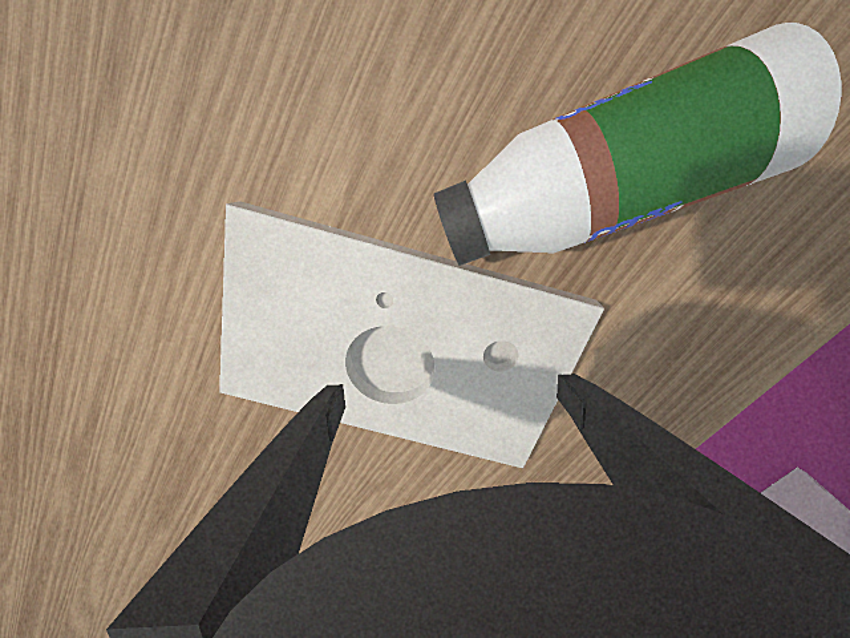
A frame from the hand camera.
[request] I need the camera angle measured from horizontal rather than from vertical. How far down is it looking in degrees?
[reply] 66 degrees.
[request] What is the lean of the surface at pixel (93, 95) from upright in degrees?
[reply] 90 degrees.
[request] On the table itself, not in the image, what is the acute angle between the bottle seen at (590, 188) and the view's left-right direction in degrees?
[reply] 22 degrees.
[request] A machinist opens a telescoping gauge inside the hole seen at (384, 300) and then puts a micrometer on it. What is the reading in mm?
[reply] 8 mm.
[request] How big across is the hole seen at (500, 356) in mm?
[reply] 17 mm.
